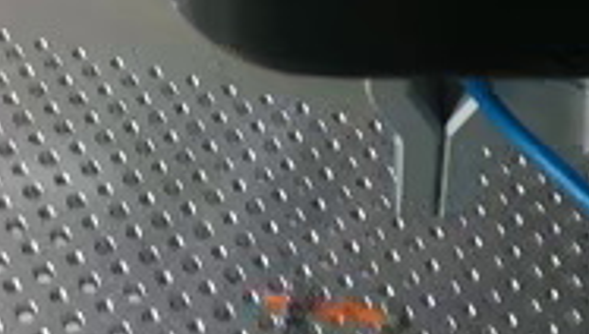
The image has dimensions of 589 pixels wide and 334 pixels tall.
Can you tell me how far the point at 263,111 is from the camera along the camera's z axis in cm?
50.2

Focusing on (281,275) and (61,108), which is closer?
(281,275)

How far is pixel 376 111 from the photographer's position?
0.514 m

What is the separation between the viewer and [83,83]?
499 mm

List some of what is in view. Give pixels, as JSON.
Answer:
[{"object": "orange-tabbed fork clip", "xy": [319, 319]}]

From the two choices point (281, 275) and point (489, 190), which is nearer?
point (281, 275)

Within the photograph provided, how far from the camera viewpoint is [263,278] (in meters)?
0.442

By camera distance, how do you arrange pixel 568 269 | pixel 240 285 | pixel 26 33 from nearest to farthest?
pixel 240 285 < pixel 568 269 < pixel 26 33

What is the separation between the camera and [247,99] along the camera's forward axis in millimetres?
506

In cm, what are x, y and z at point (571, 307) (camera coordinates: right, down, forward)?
(13.3, 6.8, 45.4)

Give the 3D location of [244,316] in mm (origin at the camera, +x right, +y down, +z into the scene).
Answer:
(-22, 67, 430)

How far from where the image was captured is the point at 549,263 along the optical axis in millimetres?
471

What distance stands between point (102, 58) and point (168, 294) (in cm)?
14.5

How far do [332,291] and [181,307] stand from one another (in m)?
0.069

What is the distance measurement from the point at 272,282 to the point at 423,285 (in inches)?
2.82

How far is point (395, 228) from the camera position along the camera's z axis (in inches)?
18.44

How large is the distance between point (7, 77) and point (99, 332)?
0.152m

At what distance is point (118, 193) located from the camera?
460 mm
